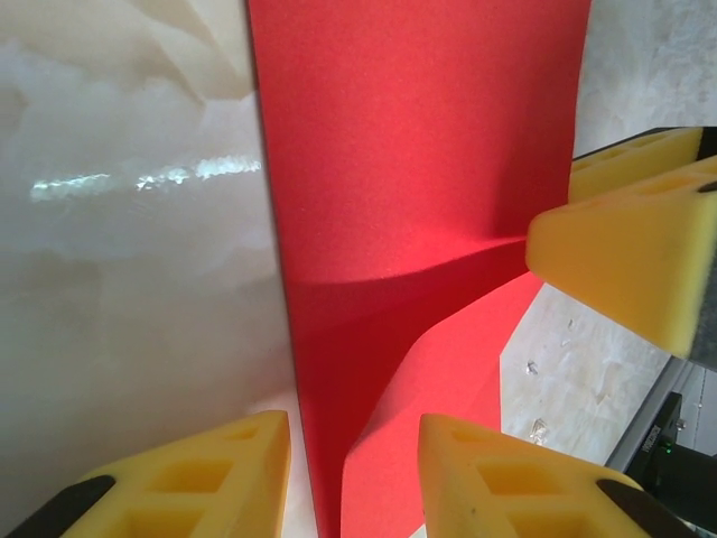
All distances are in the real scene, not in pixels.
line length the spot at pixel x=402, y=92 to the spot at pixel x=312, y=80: 2.5cm.
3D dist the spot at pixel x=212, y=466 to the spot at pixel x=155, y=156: 5.3cm.
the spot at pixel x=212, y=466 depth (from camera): 7.0cm.
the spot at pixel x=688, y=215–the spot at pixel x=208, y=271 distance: 8.6cm.
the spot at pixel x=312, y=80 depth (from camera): 9.0cm.
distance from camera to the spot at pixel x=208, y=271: 8.7cm.
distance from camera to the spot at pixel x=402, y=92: 10.5cm.
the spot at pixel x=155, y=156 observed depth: 7.6cm.
